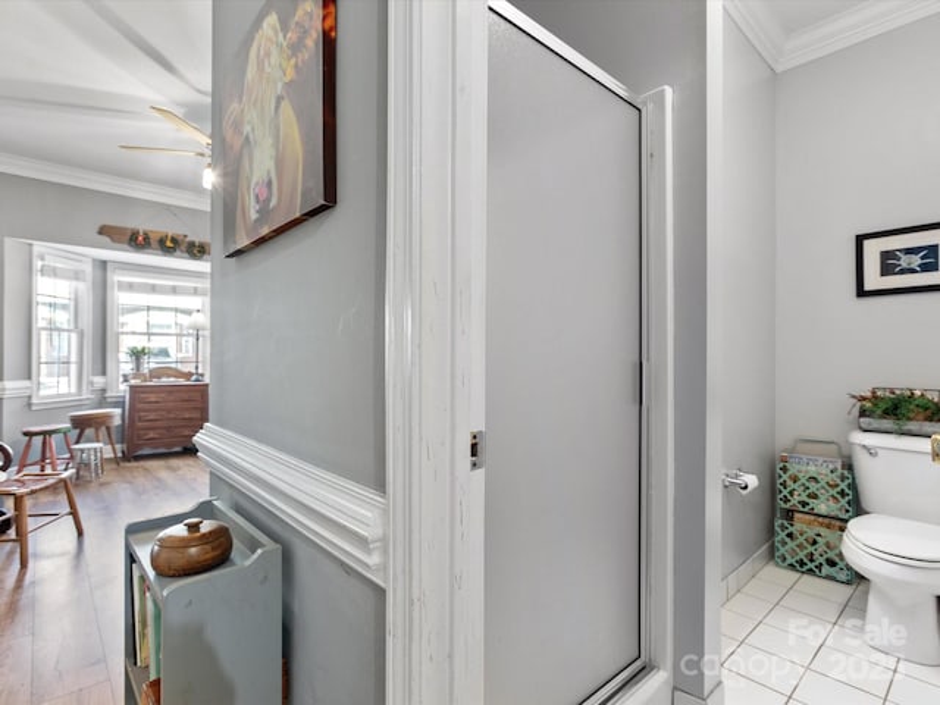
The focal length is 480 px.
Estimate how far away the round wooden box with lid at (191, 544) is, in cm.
102.5
